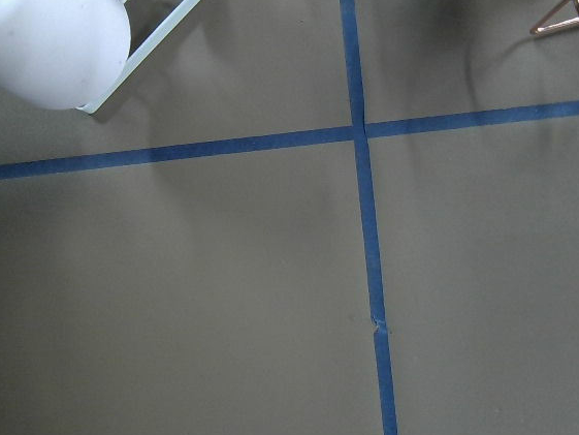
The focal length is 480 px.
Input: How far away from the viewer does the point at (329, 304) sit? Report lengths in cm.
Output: 33 centimetres from the camera.
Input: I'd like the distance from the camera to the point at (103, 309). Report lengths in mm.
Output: Around 343 millimetres.
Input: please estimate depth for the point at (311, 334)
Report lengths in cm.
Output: Its depth is about 34 centimetres.
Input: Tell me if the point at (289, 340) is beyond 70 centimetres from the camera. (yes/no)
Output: No
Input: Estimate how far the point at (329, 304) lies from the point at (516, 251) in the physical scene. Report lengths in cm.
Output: It comes to 13 centimetres.
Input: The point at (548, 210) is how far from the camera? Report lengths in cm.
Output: About 32 centimetres from the camera.
